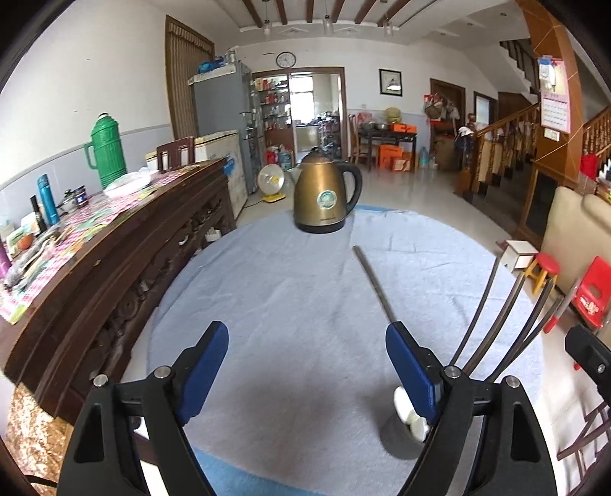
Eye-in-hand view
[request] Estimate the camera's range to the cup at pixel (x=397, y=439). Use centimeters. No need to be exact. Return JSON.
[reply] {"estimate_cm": 18}
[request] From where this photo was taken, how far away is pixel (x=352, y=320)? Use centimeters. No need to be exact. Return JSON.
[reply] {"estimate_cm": 40}
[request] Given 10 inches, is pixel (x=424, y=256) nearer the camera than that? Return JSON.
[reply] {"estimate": false}
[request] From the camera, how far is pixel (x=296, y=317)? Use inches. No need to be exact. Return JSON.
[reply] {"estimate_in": 16}
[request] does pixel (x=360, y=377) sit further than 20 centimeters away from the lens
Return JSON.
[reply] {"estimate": true}
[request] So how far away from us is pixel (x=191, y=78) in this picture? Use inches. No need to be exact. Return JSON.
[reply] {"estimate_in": 79}
